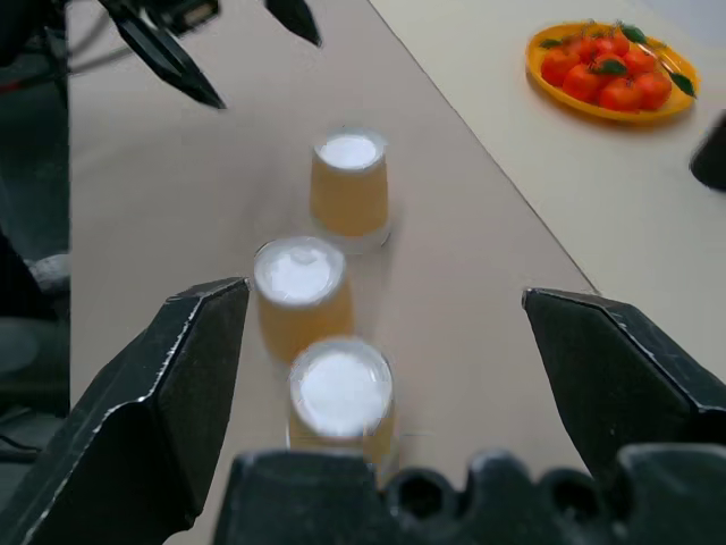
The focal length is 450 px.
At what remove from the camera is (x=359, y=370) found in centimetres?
21.9

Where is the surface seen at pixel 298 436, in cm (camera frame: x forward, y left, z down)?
(22.5, 2.9, 8.3)

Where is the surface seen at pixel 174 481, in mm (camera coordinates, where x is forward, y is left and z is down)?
(64, 26, 30)

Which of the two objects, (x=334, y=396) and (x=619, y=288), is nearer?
(x=334, y=396)

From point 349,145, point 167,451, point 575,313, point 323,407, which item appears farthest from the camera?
point 349,145

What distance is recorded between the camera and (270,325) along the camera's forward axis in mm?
264

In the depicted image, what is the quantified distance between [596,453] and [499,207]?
0.355 m

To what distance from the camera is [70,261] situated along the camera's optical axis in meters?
0.350

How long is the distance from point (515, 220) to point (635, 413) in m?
0.352

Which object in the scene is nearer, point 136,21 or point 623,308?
point 623,308

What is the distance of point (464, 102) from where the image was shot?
1.649 feet

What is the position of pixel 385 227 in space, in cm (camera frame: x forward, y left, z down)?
(36.0, -2.2, -3.4)

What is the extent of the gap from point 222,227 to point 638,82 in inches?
18.09

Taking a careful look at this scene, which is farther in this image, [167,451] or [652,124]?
[652,124]

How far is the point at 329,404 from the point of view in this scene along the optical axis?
0.685 feet

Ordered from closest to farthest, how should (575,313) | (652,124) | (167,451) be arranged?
(167,451) < (575,313) < (652,124)

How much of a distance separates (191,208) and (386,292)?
0.604ft

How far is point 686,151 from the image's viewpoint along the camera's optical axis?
46.1 cm

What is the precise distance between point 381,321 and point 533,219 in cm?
17.6

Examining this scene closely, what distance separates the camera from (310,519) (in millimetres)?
45

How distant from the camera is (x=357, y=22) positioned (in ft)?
2.006

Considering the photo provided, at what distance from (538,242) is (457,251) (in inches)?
2.85

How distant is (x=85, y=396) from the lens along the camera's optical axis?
0.059 metres
